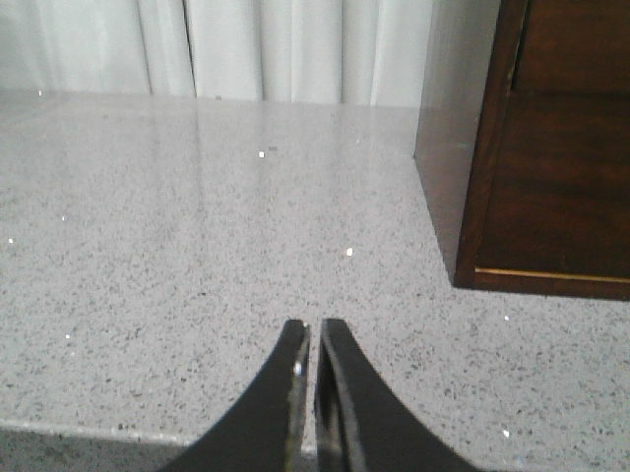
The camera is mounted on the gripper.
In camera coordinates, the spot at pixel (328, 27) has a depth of 26 in.
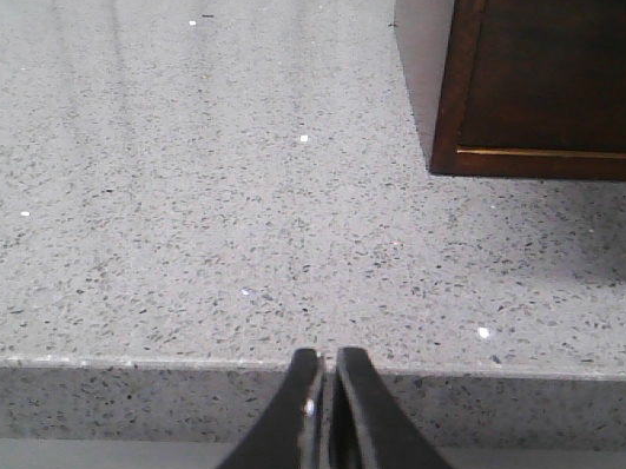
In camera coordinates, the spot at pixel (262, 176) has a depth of 10 in.
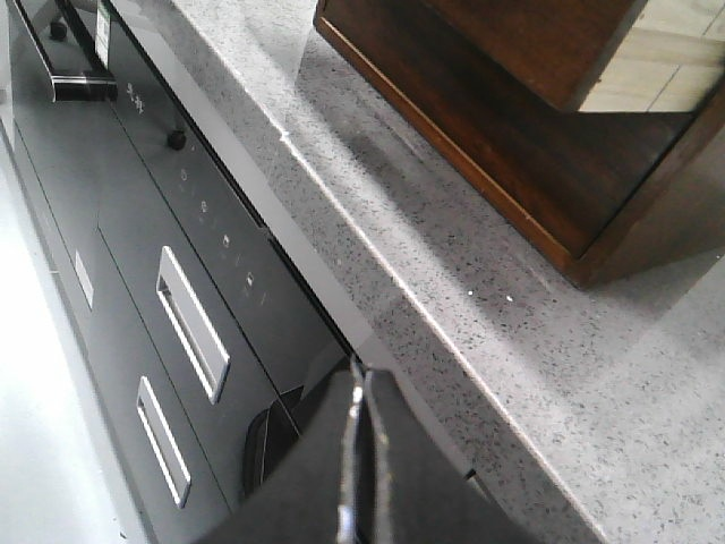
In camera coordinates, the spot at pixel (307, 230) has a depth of 13 in.
